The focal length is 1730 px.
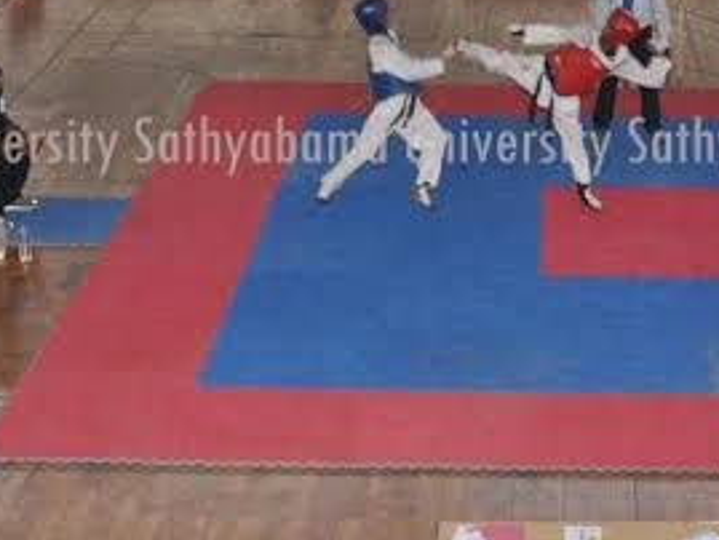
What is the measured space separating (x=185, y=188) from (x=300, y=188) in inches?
31.0

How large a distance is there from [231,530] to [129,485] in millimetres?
684

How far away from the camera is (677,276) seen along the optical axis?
10362 millimetres

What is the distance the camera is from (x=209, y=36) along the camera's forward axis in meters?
15.8

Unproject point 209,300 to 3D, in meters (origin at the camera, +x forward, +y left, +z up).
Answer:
(10.25, 0.87, -0.18)

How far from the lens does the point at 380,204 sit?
38.3ft

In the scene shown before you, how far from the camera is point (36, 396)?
9.25 meters

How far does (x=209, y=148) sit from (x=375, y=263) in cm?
251

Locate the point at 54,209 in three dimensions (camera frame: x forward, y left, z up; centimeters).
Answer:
(1180, 201, 40)

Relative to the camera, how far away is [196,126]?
13238mm

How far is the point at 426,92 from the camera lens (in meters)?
14.0

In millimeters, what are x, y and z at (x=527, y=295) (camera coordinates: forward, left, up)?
(10194, -995, -150)

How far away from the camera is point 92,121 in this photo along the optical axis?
1351 centimetres

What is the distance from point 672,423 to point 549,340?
115 cm

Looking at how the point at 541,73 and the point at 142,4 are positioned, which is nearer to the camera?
the point at 541,73

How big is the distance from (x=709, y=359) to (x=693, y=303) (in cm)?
74

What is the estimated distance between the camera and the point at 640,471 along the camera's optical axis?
8.26 meters

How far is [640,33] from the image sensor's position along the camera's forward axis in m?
11.3

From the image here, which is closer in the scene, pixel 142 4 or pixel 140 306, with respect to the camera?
pixel 140 306

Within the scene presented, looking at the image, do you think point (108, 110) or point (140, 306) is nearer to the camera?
point (140, 306)

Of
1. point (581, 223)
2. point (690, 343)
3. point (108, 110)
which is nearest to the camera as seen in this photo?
point (690, 343)

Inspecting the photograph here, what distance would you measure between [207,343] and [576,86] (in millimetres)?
2888

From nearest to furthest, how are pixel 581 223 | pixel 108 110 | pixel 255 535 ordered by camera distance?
1. pixel 255 535
2. pixel 581 223
3. pixel 108 110
